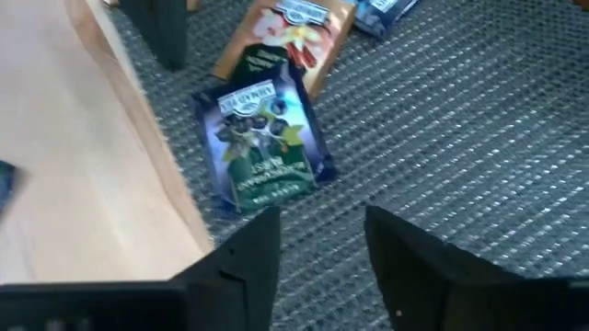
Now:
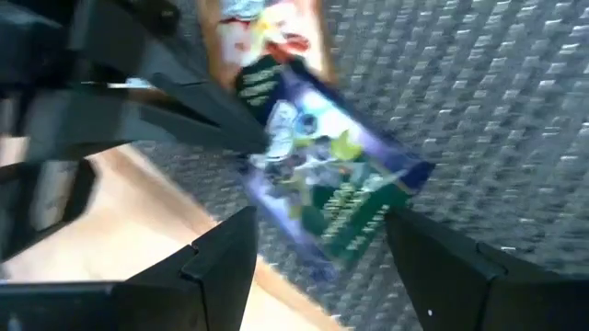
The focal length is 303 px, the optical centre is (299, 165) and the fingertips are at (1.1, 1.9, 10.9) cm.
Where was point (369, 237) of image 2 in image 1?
[271, 200]
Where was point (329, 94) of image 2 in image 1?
[303, 98]
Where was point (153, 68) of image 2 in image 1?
out of view
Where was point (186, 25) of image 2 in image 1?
out of view
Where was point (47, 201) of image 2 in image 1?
out of view
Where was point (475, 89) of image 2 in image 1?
[388, 148]
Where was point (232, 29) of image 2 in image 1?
[271, 16]
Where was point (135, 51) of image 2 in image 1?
out of view
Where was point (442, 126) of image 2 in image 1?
[360, 156]
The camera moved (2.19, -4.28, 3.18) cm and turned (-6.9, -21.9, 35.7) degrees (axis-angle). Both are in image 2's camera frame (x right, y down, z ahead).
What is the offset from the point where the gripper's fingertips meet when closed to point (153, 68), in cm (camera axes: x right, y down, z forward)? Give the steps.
Match in image 1: out of view, so can't triangulate
Estimated depth ≈ 12.0 cm
Right of the camera = (x - centre x) * depth / focal length = (153 - 299) * 12.0 / 303 = -5.8 cm
Down from the camera = (y - centre y) * depth / focal length = (68 - 165) * 12.0 / 303 = -3.8 cm
From the fingertips = (right, down, depth) - fingertips = (-5.8, -3.8, 12.0) - (1.1, 1.9, 10.9) = (-6.9, -5.7, 1.1) cm
If I closed now, would that point be between the fingertips? no
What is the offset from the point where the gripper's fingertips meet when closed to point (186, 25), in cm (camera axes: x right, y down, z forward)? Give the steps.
Match in image 1: out of view, so can't triangulate
Estimated depth ≈ 15.4 cm
Right of the camera = (x - centre x) * depth / focal length = (186 - 299) * 15.4 / 303 = -5.7 cm
Down from the camera = (y - centre y) * depth / focal length = (25 - 165) * 15.4 / 303 = -7.1 cm
From the fingertips = (right, down, depth) - fingertips = (-5.7, -7.1, 15.4) - (1.1, 1.9, 10.9) = (-6.8, -9.0, 4.5) cm
If I closed now, would that point be between the fingertips? no
